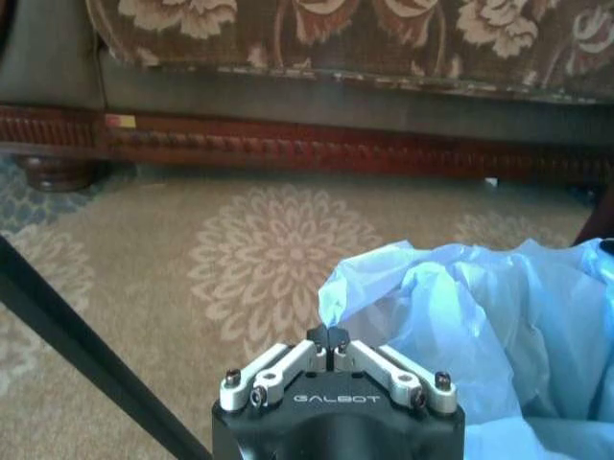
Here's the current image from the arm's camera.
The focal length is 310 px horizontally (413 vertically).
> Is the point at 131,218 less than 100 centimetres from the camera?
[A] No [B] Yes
B
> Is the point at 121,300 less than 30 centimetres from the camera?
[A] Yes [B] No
B
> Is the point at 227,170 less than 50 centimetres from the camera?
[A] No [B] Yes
A
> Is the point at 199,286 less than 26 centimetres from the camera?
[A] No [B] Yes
A
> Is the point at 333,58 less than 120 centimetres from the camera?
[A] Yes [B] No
A
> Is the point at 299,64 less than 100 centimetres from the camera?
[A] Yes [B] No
A
